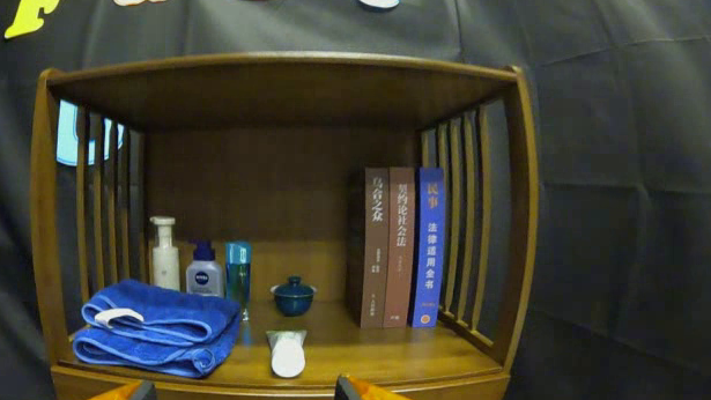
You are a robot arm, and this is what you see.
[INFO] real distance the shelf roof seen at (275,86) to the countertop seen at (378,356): 40 centimeters
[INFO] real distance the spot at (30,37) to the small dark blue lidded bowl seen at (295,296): 132 centimeters
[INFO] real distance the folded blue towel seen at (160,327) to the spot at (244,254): 21 centimeters
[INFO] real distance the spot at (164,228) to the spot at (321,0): 103 centimeters
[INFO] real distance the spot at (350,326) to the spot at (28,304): 104 centimeters
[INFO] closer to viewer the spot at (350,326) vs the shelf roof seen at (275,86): the shelf roof seen at (275,86)
